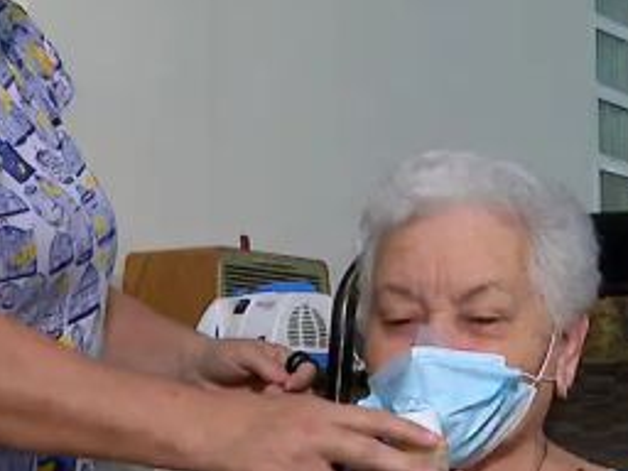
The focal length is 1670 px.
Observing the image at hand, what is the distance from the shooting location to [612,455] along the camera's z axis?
1733mm

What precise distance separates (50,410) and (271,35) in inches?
70.1

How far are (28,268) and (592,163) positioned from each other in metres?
2.67

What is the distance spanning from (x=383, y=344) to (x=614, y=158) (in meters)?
2.67

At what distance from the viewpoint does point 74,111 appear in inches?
95.2

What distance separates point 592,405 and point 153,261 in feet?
2.55

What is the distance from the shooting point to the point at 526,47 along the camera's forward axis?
366cm

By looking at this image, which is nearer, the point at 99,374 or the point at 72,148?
the point at 99,374

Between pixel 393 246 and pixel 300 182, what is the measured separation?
138 cm

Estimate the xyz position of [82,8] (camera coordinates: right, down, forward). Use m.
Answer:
(-0.34, -0.33, 2.44)

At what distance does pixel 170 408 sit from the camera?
3.82ft

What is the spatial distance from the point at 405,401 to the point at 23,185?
374 millimetres

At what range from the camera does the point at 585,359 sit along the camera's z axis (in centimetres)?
178

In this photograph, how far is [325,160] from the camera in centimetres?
299

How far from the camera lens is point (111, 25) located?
250 centimetres

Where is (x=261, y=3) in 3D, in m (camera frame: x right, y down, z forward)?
(-0.09, -0.40, 2.85)

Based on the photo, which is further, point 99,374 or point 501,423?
point 501,423

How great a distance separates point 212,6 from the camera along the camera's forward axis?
107 inches

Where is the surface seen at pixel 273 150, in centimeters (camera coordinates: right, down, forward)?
(-7, -14, 285)

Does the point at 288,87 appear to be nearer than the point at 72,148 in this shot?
No

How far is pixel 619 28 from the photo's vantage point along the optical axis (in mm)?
4149

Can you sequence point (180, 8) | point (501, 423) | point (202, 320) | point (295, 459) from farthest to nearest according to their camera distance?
point (180, 8)
point (202, 320)
point (501, 423)
point (295, 459)

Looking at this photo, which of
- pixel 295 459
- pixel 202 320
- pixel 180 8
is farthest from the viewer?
pixel 180 8
